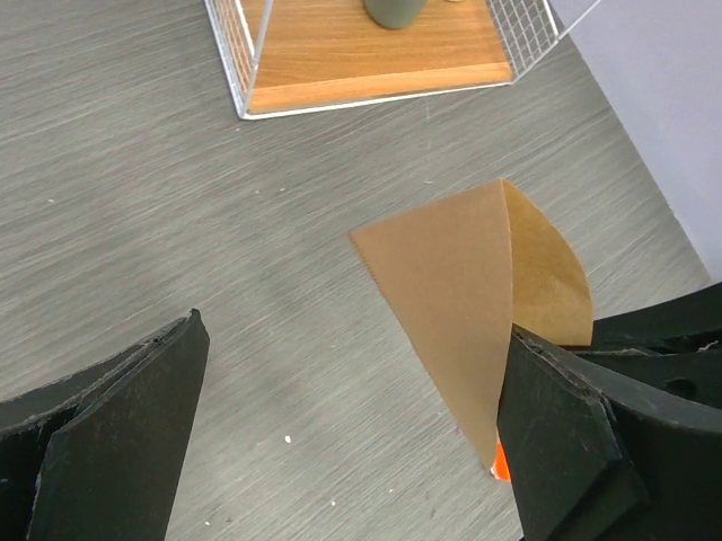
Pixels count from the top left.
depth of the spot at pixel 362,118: 46.3 cm.
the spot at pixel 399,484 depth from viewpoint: 40.4 cm.
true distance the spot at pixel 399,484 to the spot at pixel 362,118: 32.9 cm.
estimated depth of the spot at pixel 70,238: 35.8 cm.
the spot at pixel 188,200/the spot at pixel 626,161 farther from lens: The spot at pixel 626,161.
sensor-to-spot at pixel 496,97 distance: 52.6 cm.
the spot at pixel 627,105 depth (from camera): 58.6 cm.
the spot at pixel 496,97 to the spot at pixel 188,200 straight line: 34.1 cm.
